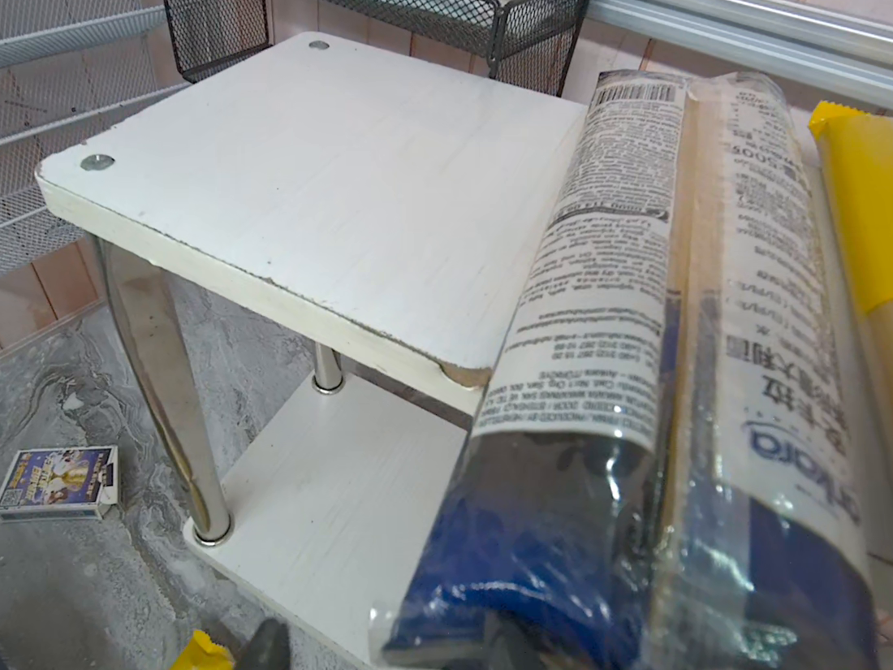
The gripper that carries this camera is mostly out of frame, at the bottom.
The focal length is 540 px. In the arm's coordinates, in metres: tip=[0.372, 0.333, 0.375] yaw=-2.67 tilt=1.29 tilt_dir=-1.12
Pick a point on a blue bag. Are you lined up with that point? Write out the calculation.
Blue bag: pixel (656, 361)
Going straight down, the gripper lands at: (376, 665)
Gap right in the image: about 0.062 m
Gap up in the image: about 0.048 m
Image right, in the arm's axes = (cos(yaw), sin(yaw)) = (cos(-2.67), sin(-2.67)) = (-0.891, -0.454)
Image up, in the arm's axes = (-sin(yaw), cos(yaw)) = (0.454, -0.891)
Move = gap right * image right + gap up * image up = 0.062 * (-0.891, -0.454) + 0.048 * (0.454, -0.891) = (-0.033, -0.071) m
Target = tip + move = (0.372, 0.333) + (-0.033, -0.071) = (0.339, 0.262) m
Length of the move = sqrt((-0.033)^2 + (-0.071)^2) = 0.078 m
Lined up (within 0.02 m)? 0.078 >= 0.02, so no
